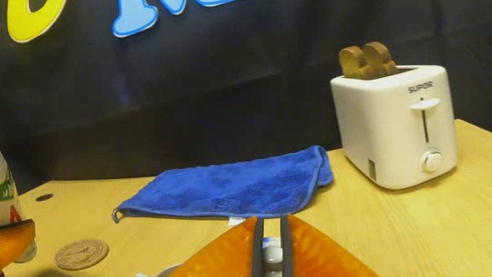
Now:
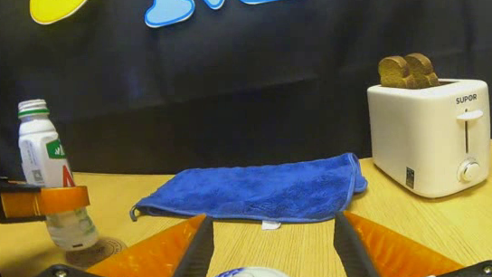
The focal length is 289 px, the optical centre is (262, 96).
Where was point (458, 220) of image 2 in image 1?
[419, 214]
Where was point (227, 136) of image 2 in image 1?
[201, 136]
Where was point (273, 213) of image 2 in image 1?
[238, 209]
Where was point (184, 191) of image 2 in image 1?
[161, 192]
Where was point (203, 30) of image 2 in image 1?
[167, 36]
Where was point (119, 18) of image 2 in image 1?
[90, 31]
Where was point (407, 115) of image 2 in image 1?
[362, 107]
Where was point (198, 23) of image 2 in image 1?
[162, 30]
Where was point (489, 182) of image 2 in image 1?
[459, 170]
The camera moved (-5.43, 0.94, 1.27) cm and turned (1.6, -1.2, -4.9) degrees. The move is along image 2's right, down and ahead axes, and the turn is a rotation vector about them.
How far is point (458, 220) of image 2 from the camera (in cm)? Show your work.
Match in image 1: (419, 214)
Lens distortion: too large to triangulate
Depth by eye ≈ 24.8 cm
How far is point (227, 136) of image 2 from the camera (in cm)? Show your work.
Match in image 1: (201, 136)
Lens distortion: too large to triangulate
Depth by eye ≈ 59.8 cm
